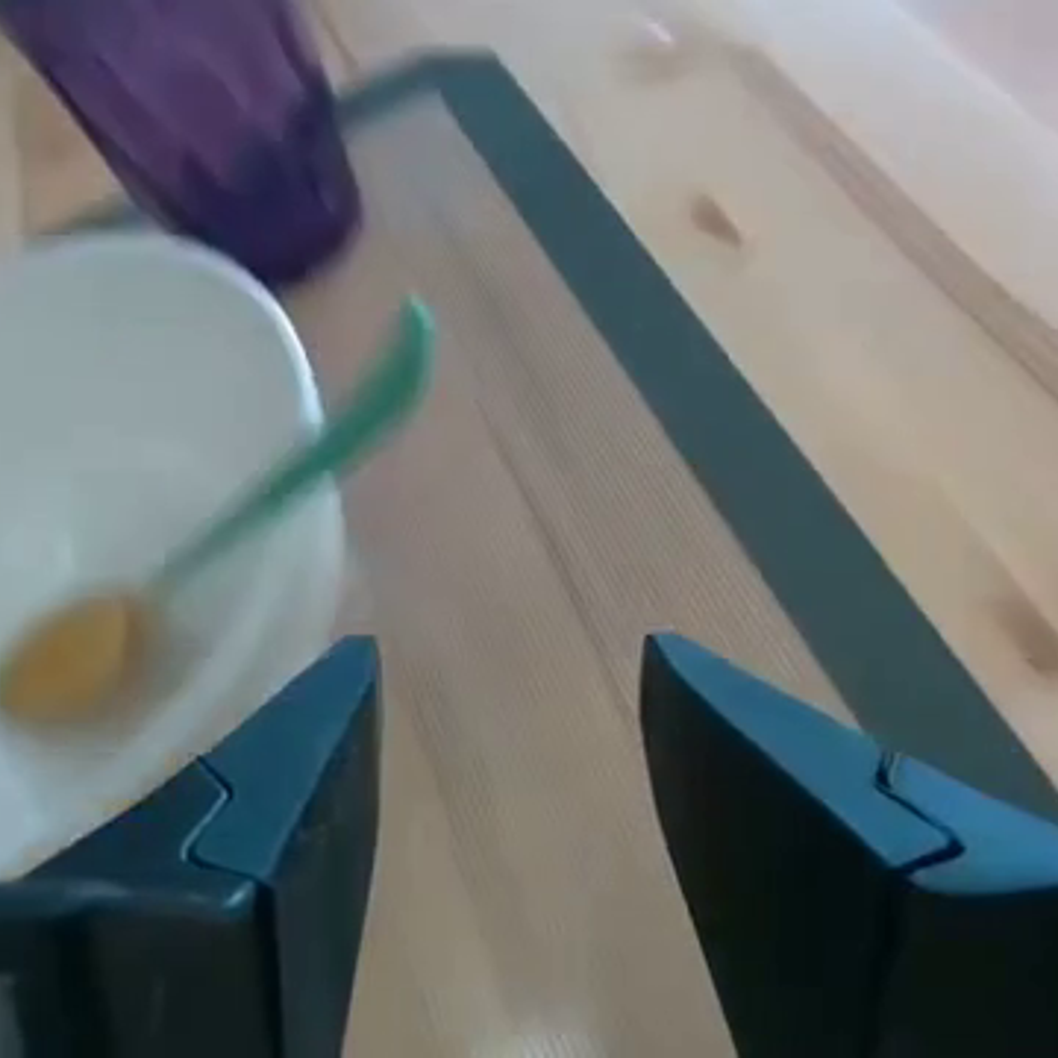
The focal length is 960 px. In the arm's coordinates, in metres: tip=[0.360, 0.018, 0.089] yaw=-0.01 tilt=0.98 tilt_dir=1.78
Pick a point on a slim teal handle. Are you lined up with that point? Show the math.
Slim teal handle: pixel (392, 392)
Going straight down, the gripper lands at: (650, 883)
Error right in the picture ≈ -0.021 m
Error up in the picture ≈ 0.053 m
Picture right, in the arm's axes = (cos(yaw), sin(yaw)) = (cos(-0.01), sin(-0.01)) = (1.000, -0.010)
Picture up, in the arm's axes = (-sin(yaw), cos(yaw)) = (0.010, 1.000)
Move = error right × picture right + error up × picture up = -0.021 × (1.000, -0.010) + 0.053 × (0.010, 1.000) = (-0.020, 0.053) m
Goal = tip + move = (0.360, 0.018) + (-0.020, 0.053) = (0.340, 0.071) m
Length of the move = √((-0.020)² + 0.053²) = 0.057 m
Lined up (within 0.02 m)? 0.057 ≥ 0.02, so no
